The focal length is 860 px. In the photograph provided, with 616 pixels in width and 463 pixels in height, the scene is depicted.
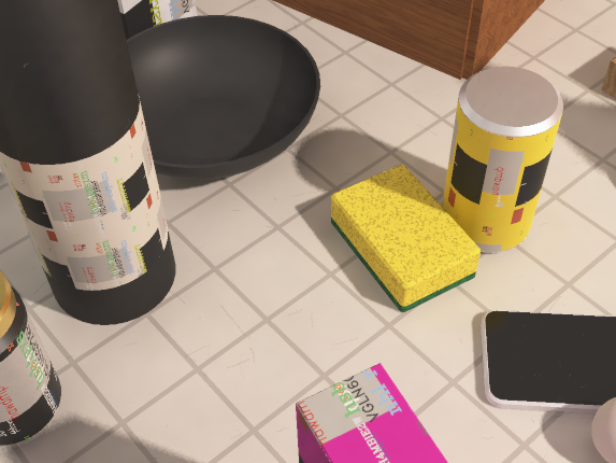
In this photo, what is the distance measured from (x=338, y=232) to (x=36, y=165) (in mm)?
242

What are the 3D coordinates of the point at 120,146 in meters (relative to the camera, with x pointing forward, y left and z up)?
(0.488, 0.105, 0.048)

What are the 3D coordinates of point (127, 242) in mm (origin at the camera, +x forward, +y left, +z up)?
(538, 112, -7)

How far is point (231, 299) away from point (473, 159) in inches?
7.50

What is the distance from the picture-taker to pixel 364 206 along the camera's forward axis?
61.5 centimetres

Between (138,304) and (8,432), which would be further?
(138,304)

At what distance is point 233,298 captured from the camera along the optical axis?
1.977 ft

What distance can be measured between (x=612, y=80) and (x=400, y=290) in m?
0.29

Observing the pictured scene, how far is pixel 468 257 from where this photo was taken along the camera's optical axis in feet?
1.92

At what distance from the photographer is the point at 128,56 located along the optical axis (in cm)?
47.5

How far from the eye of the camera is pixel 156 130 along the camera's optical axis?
70.8cm

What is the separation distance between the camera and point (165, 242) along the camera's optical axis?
22.86 inches

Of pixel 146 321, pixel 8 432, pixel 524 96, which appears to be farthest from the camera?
pixel 146 321

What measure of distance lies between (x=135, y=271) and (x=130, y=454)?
11.5cm

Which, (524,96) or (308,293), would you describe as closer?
(524,96)

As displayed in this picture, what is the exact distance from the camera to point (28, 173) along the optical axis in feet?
1.58

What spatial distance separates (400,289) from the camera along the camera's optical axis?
0.57 m
